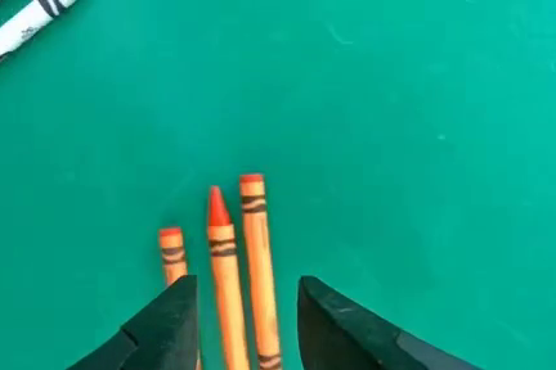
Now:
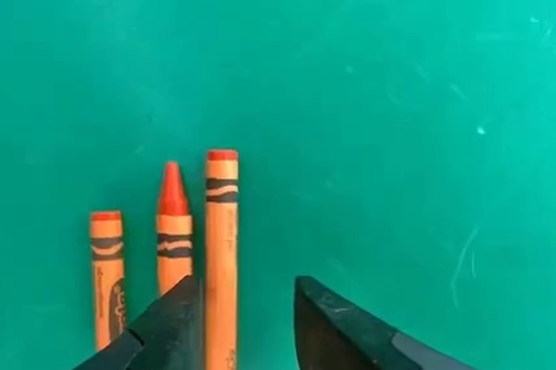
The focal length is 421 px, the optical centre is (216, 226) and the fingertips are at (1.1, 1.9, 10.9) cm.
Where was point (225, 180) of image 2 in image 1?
[256, 196]
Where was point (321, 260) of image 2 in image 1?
[340, 252]
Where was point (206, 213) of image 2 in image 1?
[244, 222]
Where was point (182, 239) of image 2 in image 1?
[228, 242]
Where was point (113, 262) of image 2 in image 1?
[179, 265]
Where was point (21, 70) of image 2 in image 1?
[92, 127]
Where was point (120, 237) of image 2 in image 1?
[182, 245]
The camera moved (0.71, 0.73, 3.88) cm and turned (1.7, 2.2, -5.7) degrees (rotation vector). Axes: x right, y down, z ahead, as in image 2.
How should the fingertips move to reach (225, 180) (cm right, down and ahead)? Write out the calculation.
In image 1: (256, 196)
Lens distortion: small
Without the rotation = (256, 196) rotated by (-1.7, -2.2, 5.7) degrees = (242, 212)
Disparity in y = 212 - 180 = 32 px
Pixels from centre = 212 - 226 = -14 px
Depth = (focal length * move down - pixels from centre * move ahead) / disparity = (421 * 0.73 - (-14) * 3.88) / 32 = (307.33 - (-54.32)) / 32 = 361.65 / 32 = 11.3 cm
Right of the camera = (x - centre x) * depth / focal length = (225 - 216) * 11.3 / 421 = 0.2 cm
Down from the camera = (y - centre y) * depth / focal length = (180 - 226) * 11.3 / 421 = -1.2 cm
From the fingertips = (right, down, depth) - fingertips = (0.2, -1.2, 11.3) - (1.1, 1.9, 10.9) = (-0.9, -3.1, 0.4) cm
Between the fingers? no
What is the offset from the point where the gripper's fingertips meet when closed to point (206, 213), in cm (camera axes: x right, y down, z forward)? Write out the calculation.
In image 1: (244, 222)
Lens distortion: small
Without the rotation = (244, 222) rotated by (-1.7, -2.2, 5.7) degrees = (227, 236)
Disparity in y = 236 - 213 = 23 px
Pixels from centre = 236 - 226 = 10 px
Depth = (focal length * move down - pixels from centre * move ahead) / disparity = (421 * 0.73 - 10 * 3.88) / 23 = (307.33 - 38.8) / 23 = 268.53 / 23 = 11.7 cm
Right of the camera = (x - centre x) * depth / focal length = (206 - 216) * 11.7 / 421 = -0.3 cm
Down from the camera = (y - centre y) * depth / focal length = (213 - 226) * 11.7 / 421 = -0.4 cm
From the fingertips = (right, down, depth) - fingertips = (-0.3, -0.4, 11.7) - (1.1, 1.9, 10.9) = (-1.4, -2.3, 0.8) cm
Between the fingers? no
